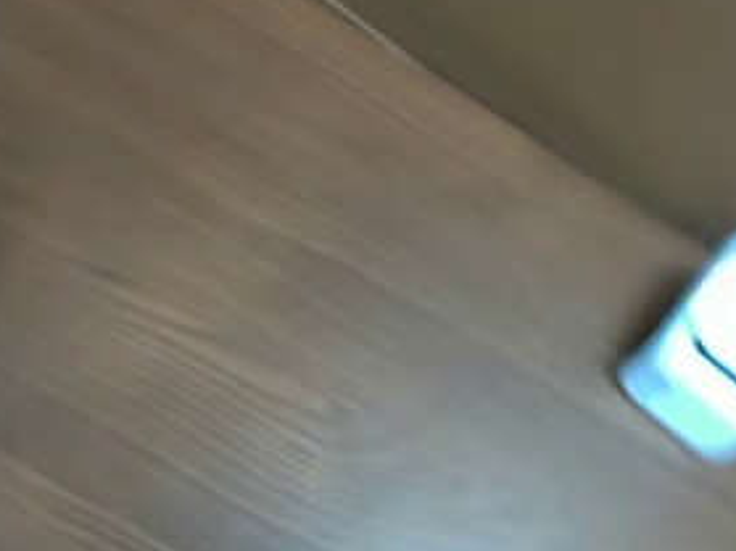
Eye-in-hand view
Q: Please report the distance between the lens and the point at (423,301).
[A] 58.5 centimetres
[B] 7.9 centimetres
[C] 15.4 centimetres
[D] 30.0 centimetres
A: [A] 58.5 centimetres
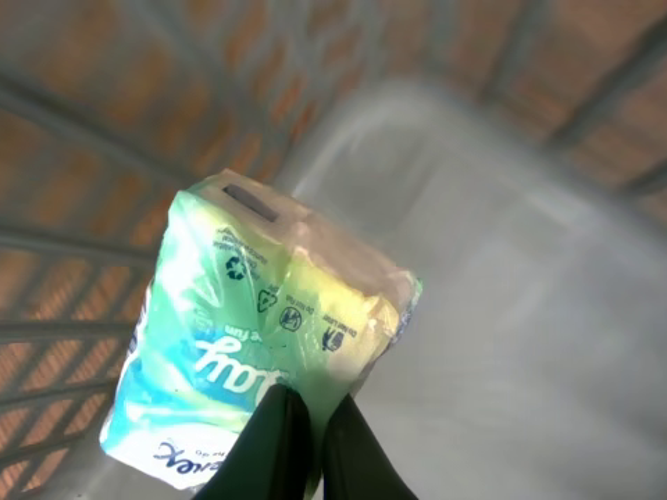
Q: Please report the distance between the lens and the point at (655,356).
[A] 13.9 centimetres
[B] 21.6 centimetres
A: [B] 21.6 centimetres
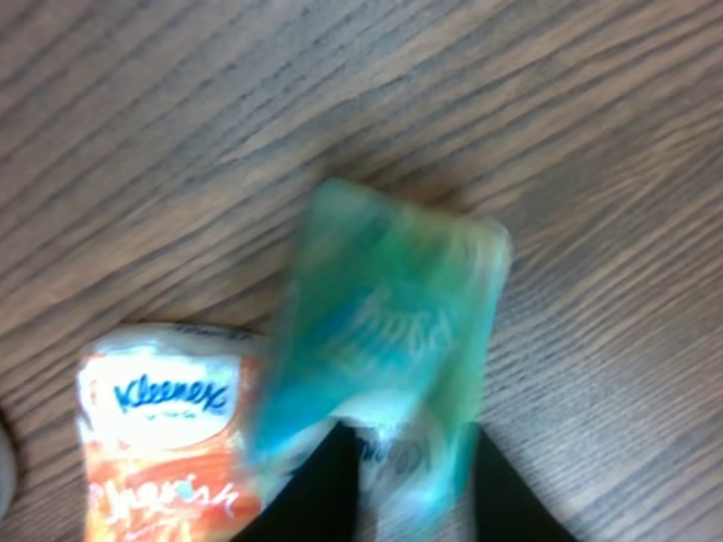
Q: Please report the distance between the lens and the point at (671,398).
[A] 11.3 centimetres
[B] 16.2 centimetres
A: [B] 16.2 centimetres
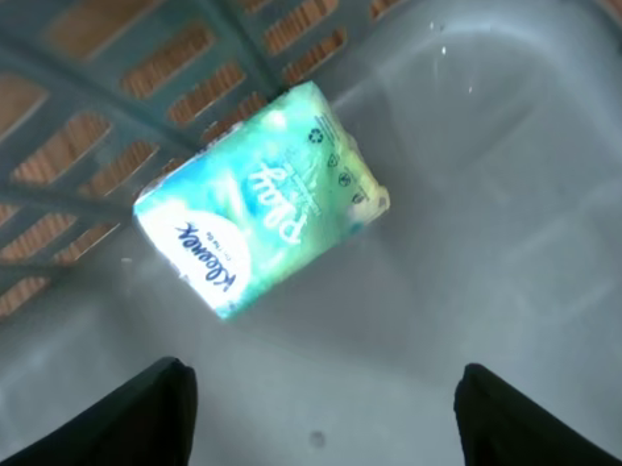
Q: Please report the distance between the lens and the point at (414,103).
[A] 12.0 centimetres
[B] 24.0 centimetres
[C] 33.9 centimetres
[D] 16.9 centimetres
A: [D] 16.9 centimetres
